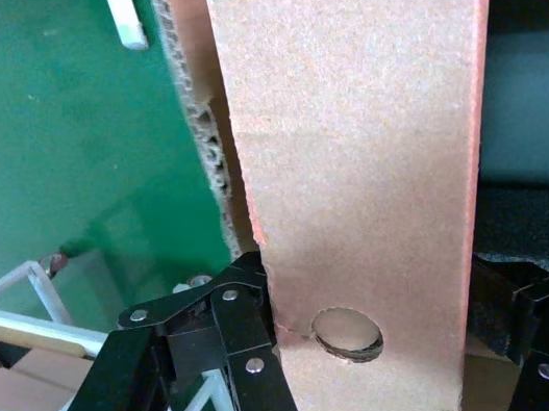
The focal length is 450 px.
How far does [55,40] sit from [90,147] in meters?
0.30

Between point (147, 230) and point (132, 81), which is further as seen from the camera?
point (147, 230)

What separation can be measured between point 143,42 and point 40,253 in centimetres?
113.9

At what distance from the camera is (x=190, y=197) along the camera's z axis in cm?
135.0

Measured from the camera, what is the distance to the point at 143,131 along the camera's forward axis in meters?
1.27

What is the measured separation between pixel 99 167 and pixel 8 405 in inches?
26.19

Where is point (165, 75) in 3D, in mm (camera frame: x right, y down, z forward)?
(-255, -309, 1137)

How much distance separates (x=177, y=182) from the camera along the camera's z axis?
1.33 metres

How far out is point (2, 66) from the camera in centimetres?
135.9

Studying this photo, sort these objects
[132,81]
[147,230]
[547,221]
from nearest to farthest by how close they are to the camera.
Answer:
[547,221]
[132,81]
[147,230]

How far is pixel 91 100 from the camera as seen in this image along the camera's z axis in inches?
50.71

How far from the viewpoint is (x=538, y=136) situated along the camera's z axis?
342 millimetres

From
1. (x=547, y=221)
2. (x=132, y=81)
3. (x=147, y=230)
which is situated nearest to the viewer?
(x=547, y=221)

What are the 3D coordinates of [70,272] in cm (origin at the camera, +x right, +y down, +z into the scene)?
(-78.2, 26.2, 186.6)

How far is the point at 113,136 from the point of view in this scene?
133.3cm

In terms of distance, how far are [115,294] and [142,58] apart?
1033 millimetres

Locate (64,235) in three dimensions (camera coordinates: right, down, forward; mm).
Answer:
(-746, 112, 1736)

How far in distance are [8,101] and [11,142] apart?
0.503 feet

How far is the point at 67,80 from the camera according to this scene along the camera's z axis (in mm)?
1284

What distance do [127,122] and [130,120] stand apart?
1.4 cm

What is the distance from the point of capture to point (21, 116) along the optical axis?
4.749 feet

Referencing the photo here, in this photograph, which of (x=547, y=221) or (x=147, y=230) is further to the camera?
(x=147, y=230)
